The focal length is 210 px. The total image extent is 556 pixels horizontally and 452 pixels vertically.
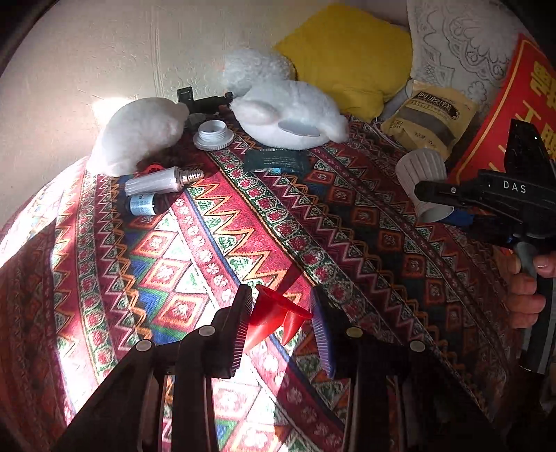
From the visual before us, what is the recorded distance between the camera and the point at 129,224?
0.202 meters

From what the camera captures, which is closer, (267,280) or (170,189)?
(267,280)

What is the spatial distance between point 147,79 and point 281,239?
0.485 m

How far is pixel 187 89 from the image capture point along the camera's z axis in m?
0.321

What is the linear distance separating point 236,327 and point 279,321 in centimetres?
4.3

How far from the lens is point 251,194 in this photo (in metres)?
0.239

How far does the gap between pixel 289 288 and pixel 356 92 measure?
48.6 centimetres

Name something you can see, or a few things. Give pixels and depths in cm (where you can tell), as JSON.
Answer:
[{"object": "red sign", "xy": [514, 104]}, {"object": "patterned blanket", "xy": [209, 250], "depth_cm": 19.3}, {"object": "cap", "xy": [422, 174]}, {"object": "dark packet", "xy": [276, 161], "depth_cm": 26.6}, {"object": "small dark bottle", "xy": [142, 205], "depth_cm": 20.0}, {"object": "silver bulb", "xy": [160, 183], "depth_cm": 21.7}]

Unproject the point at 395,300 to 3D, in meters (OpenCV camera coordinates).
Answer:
(0.108, 0.060, 0.175)

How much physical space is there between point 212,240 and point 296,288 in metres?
0.091

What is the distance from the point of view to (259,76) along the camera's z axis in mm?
401

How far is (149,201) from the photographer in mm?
200

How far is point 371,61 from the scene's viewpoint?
0.370 metres

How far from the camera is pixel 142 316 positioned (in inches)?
5.82

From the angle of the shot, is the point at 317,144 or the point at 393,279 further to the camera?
the point at 317,144

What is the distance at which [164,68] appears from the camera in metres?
0.329

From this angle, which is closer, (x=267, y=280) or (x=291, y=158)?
(x=267, y=280)

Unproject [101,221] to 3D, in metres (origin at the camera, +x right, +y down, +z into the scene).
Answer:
(-0.223, -0.017, 0.201)
